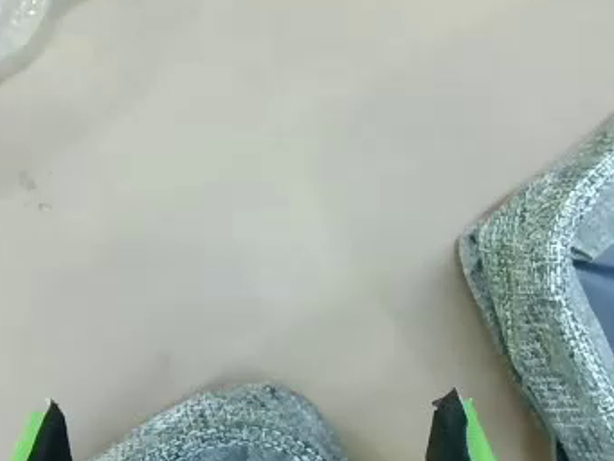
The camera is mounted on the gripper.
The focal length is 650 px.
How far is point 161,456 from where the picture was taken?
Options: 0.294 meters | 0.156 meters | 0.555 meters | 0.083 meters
0.156 meters
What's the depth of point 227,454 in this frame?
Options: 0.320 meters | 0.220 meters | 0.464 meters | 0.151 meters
0.220 meters
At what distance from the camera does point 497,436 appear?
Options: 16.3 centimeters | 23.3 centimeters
23.3 centimeters
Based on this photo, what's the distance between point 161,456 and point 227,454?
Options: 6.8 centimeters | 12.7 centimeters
6.8 centimeters
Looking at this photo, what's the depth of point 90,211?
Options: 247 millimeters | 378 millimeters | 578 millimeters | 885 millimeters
247 millimeters
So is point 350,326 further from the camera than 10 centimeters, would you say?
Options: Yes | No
Yes
